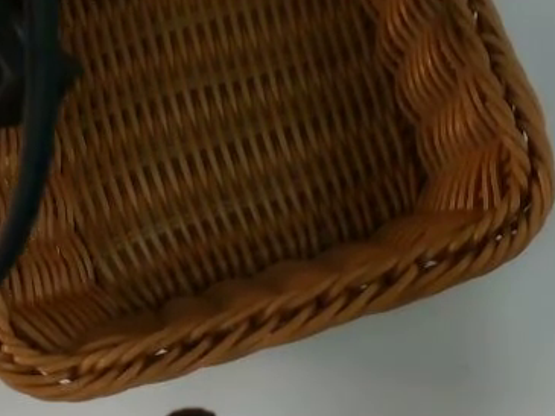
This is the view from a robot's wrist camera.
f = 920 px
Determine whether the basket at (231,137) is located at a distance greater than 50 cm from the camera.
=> No.
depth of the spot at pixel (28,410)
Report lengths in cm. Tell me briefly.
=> Depth: 34.8 cm.
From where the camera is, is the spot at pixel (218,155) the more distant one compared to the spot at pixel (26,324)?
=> Yes.
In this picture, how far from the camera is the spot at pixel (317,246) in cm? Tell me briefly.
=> Maybe 34.5 cm.
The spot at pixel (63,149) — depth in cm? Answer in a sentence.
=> That's 35.1 cm.
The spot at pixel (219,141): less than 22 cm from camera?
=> No.
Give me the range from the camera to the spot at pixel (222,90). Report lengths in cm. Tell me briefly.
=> 35.9 cm or so.
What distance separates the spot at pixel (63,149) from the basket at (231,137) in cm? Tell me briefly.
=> approx 6.4 cm
